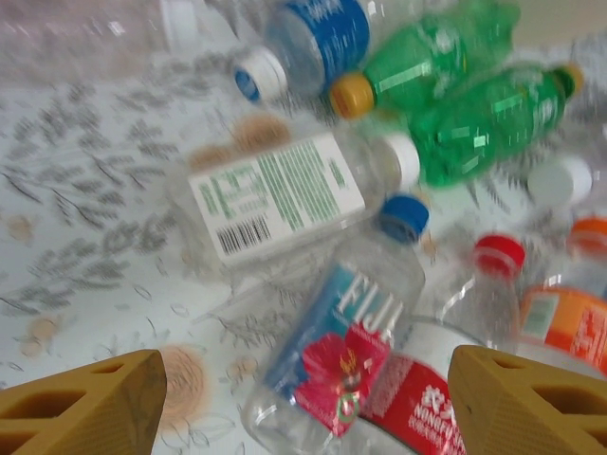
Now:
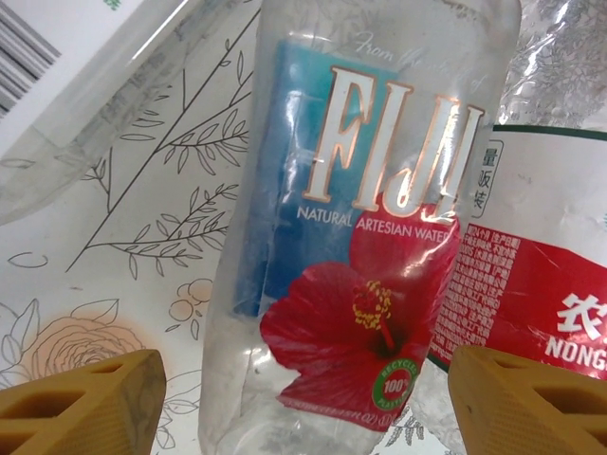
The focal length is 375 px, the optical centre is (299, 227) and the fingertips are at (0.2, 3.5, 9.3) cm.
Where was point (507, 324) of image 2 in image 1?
[400, 396]
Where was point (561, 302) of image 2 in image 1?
[424, 388]
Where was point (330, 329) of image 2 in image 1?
[329, 363]
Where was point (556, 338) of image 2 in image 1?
[419, 405]
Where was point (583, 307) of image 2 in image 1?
[433, 392]
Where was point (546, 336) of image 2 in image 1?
[415, 403]
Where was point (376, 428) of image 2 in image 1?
[333, 432]
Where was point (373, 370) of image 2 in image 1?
[341, 392]
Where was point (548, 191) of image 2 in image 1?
[427, 342]
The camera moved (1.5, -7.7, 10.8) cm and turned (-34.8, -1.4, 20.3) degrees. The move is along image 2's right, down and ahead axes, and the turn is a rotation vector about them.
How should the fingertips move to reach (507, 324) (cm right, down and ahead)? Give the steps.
In image 1: (400, 396)
Lens distortion: small
With the camera's turn undone = (400, 396) rotated by (34.8, 1.4, -20.3) degrees = (415, 117)
Parallax in y = 117 - 324 = -207 px
Pixels from centre = 117 - 227 = -110 px
Depth = (focal length * move down - pixels from centre * move ahead) / parallax = (375 * (-7.7) - (-110) * 10.8) / (-207) = (-2887.5 - (-1188)) / (-207) = -1699.5 / (-207) = 8.2 cm
Right of the camera = (x - centre x) * depth / focal length = (507 - 299) * 8.2 / 375 = 4.5 cm
Down from the camera = (y - centre y) * depth / focal length = (324 - 227) * 8.2 / 375 = 2.1 cm
Offset = (right, down, depth) - fingertips = (4.5, 2.1, 8.2) - (0.2, 3.5, 9.3) = (4.3, -1.4, -1.1) cm
Between the fingers? maybe
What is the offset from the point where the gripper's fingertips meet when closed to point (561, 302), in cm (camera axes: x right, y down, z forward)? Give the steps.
In image 1: (424, 388)
Lens distortion: small
With the camera's turn undone = (424, 388) rotated by (34.8, 1.4, -20.3) degrees = (437, 101)
Parallax in y = 101 - 302 = -201 px
Pixels from centre = 101 - 227 = -126 px
Depth = (focal length * move down - pixels from centre * move ahead) / parallax = (375 * (-7.7) - (-126) * 10.8) / (-201) = (-2887.5 - (-1360.8)) / (-201) = -1526.7 / (-201) = 7.6 cm
Right of the camera = (x - centre x) * depth / focal length = (561 - 299) * 7.6 / 375 = 5.3 cm
Down from the camera = (y - centre y) * depth / focal length = (302 - 227) * 7.6 / 375 = 1.5 cm
Offset = (right, down, depth) - fingertips = (5.3, 1.5, 7.6) - (0.2, 3.5, 9.3) = (5.1, -2.0, -1.7) cm
Between the fingers? no
